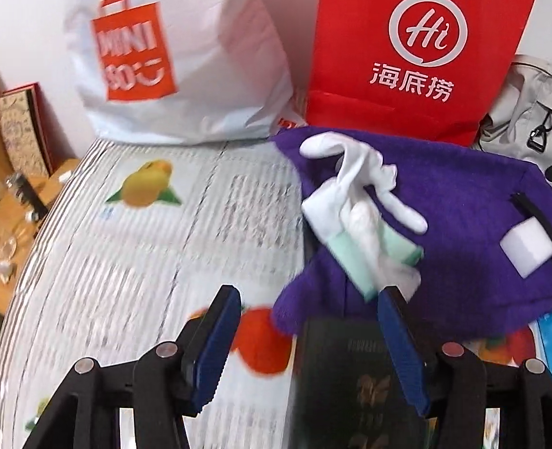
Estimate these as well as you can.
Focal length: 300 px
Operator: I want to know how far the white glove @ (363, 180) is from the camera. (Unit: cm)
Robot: 23.6
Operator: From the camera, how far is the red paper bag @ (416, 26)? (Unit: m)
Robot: 0.221
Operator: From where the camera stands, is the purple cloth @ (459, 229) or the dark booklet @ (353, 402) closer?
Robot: dark booklet
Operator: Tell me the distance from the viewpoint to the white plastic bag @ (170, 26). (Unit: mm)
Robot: 181
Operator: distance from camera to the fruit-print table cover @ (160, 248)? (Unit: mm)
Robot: 248
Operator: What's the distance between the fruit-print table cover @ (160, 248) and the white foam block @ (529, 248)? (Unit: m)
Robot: 0.359
